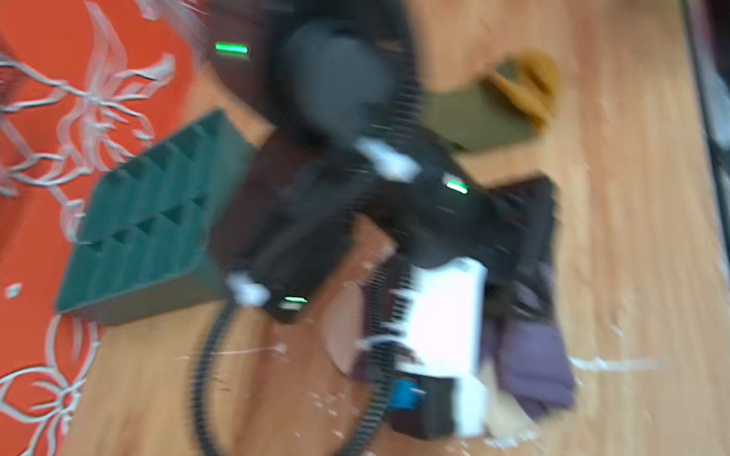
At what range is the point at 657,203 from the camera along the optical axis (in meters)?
0.356

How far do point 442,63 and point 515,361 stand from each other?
0.332 metres

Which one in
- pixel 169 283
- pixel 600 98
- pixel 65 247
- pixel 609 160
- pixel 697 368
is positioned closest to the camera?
pixel 697 368

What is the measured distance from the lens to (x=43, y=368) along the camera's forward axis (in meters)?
0.555

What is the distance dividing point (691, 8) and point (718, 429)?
307mm

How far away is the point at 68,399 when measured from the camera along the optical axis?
22.85 inches

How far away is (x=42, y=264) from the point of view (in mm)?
570

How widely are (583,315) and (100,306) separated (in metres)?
0.535

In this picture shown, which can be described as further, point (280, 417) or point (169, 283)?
point (169, 283)

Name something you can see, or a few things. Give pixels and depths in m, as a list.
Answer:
- dark green divided tray (147,211): 0.584 m
- olive green sock (473,118): 0.452 m

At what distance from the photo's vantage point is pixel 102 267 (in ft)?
1.881

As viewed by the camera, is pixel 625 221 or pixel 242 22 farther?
pixel 625 221

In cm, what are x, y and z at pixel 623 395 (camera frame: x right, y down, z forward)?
(15.9, 10.1, 31.1)

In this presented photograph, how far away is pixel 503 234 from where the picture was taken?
26.3 cm

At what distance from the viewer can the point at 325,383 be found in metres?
0.405

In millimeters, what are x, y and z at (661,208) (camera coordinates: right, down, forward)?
(202, -11, 353)

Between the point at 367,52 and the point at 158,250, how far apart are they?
465mm

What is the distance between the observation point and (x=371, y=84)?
6.80 inches
